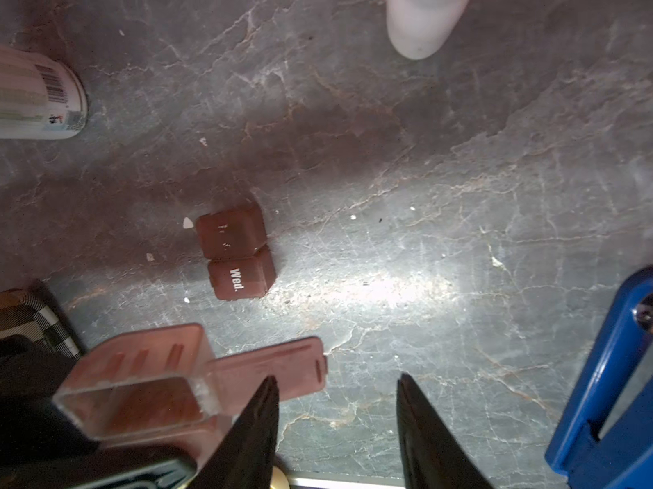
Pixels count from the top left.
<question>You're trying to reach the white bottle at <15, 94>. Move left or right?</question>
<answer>left</answer>
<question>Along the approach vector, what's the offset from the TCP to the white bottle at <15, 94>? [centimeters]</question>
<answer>11.4</answer>
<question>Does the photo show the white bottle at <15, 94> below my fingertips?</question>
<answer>no</answer>
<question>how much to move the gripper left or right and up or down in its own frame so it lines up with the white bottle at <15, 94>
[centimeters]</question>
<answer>left by 17.9, up by 8.5</answer>
